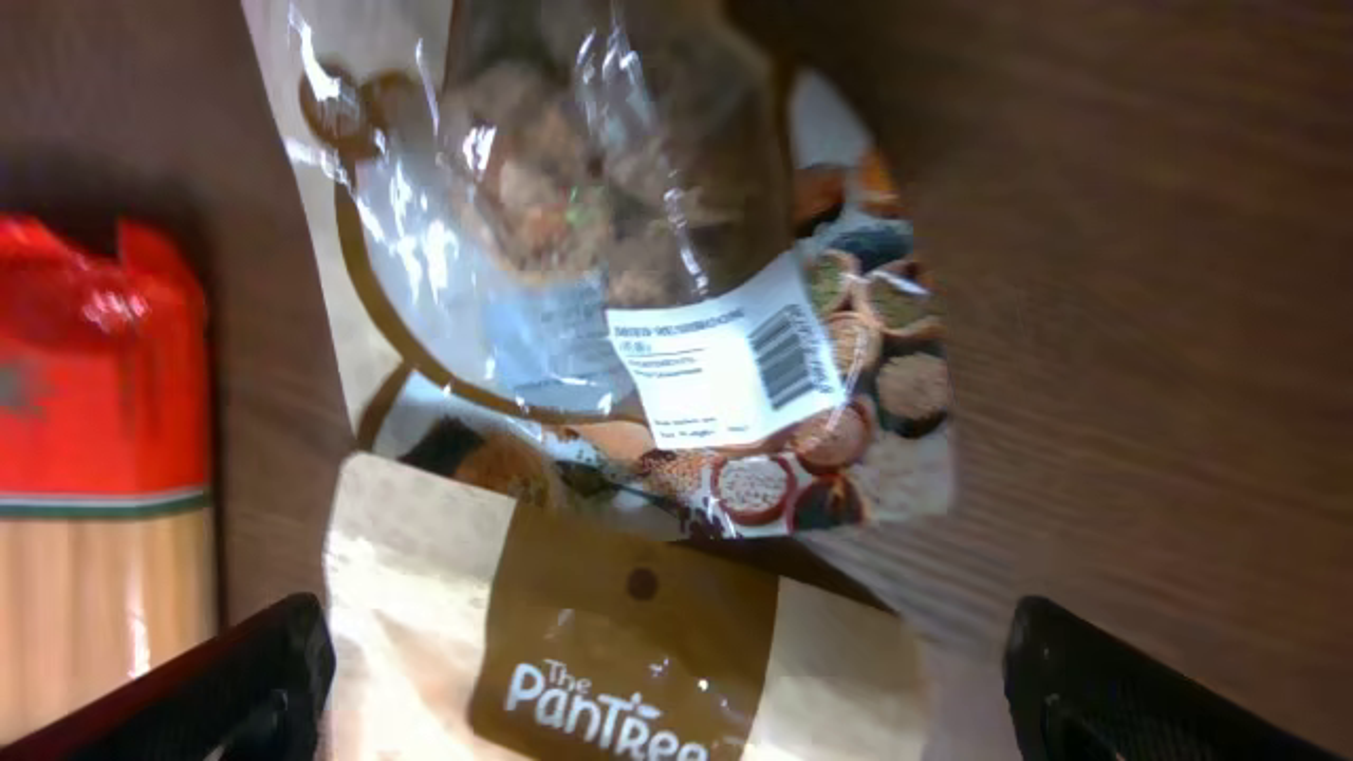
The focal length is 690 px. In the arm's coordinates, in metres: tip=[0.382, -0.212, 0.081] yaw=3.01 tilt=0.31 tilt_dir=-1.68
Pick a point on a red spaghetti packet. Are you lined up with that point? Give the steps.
Red spaghetti packet: at (106, 415)
Going straight down, the gripper lands at: (674, 477)
Error right in the image ≈ -0.133 m
Error up in the image ≈ 0.018 m
Image right, in the arm's axes = (cos(yaw), sin(yaw)) = (cos(3.01), sin(3.01)) = (-0.991, 0.131)
Image up, in the arm's axes = (-sin(yaw), cos(yaw)) = (-0.131, -0.991)
Move = error right × image right + error up × image up = -0.133 × (-0.991, 0.131) + 0.018 × (-0.131, -0.991) = (0.129, -0.035) m
Target = tip + move = (0.382, -0.212) + (0.129, -0.035) = (0.511, -0.247) m
Length of the move = √(0.129² + (-0.035)²) = 0.134 m
Lined up (within 0.02 m)? 0.134 ≥ 0.02, so no
